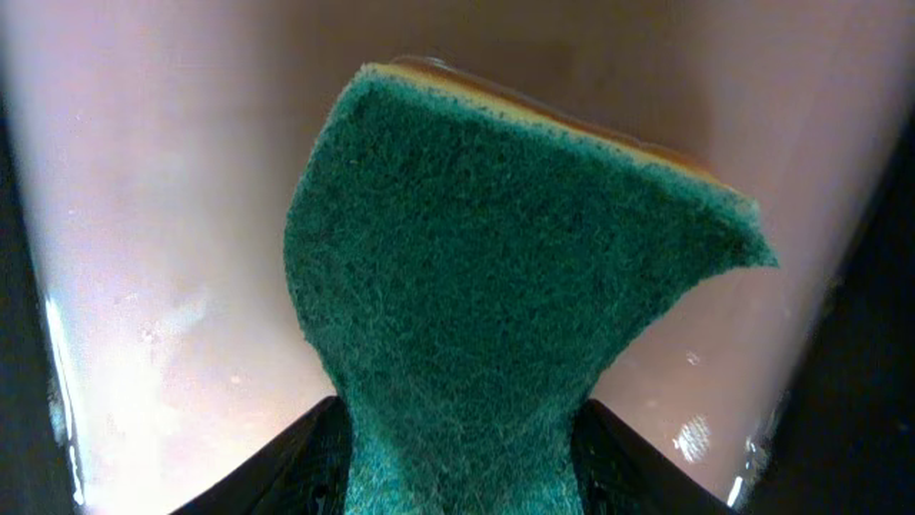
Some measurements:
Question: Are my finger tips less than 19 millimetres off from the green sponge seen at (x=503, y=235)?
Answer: No

